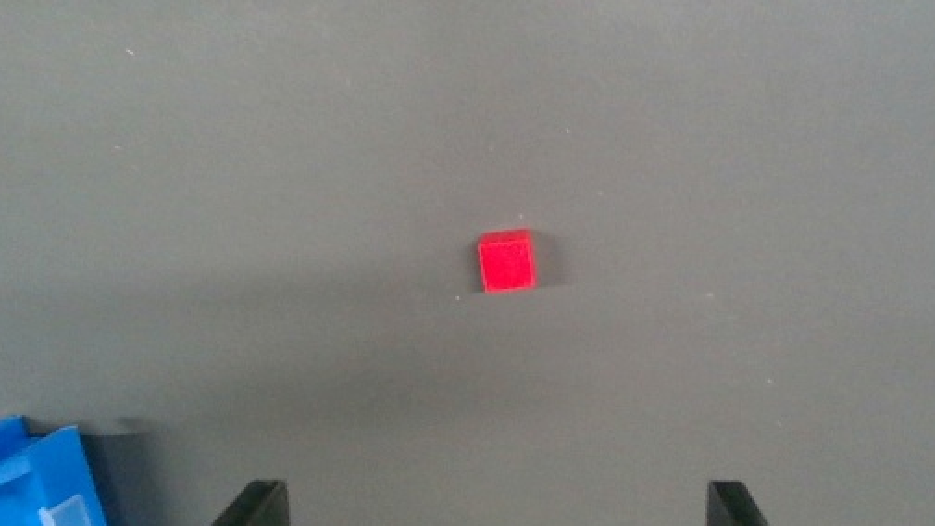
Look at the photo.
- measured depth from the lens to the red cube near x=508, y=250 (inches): 19.9
